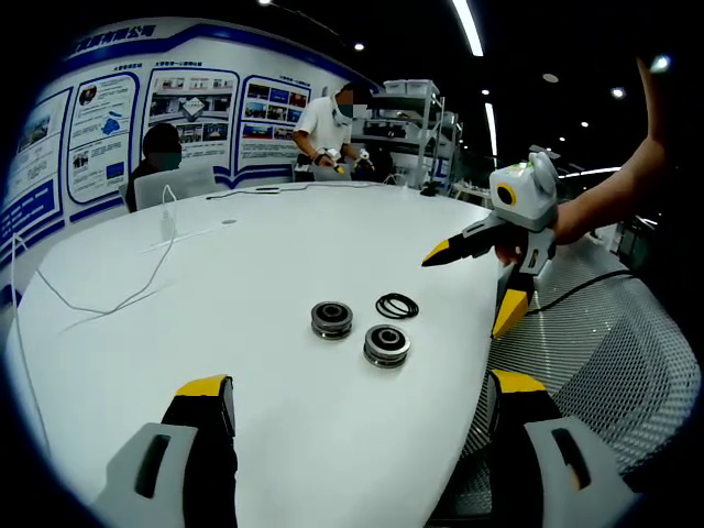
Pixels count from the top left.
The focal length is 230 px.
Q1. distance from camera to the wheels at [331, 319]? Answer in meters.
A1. 0.223 meters

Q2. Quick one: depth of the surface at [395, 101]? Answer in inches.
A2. 87.4 inches

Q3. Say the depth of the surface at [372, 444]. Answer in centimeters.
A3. 12.9 centimeters

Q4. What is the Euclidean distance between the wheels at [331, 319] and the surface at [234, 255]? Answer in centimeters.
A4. 24.8 centimeters

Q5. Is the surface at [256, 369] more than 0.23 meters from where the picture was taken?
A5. no

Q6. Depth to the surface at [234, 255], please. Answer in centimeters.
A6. 36.6 centimeters

